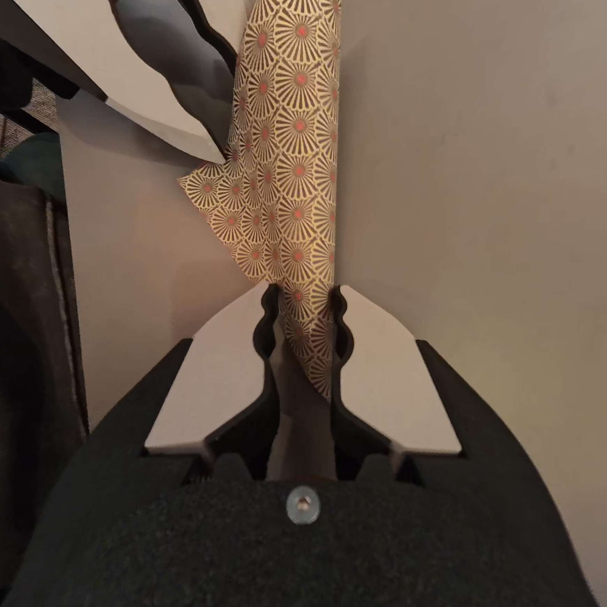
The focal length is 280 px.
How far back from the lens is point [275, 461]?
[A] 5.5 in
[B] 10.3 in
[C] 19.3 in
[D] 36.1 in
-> A
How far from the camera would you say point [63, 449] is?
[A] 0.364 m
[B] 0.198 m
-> B
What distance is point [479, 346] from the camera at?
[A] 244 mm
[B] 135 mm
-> B
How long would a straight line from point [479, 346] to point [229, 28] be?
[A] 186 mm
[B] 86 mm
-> A
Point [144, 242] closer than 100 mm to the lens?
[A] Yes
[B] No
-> B
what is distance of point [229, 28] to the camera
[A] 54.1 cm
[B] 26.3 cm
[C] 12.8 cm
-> C
